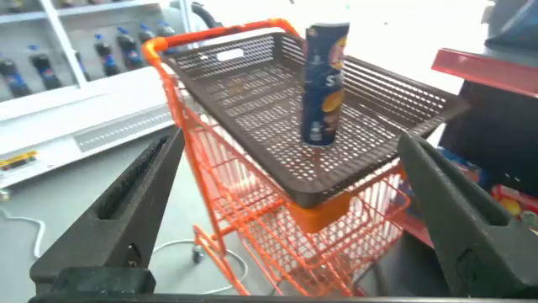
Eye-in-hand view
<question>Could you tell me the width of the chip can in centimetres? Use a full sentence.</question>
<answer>The estimated width of the chip can is 5.8 cm.</answer>
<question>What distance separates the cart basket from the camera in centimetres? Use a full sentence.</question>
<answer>From the viewpoint of this photo, the cart basket is 64.6 cm away.</answer>
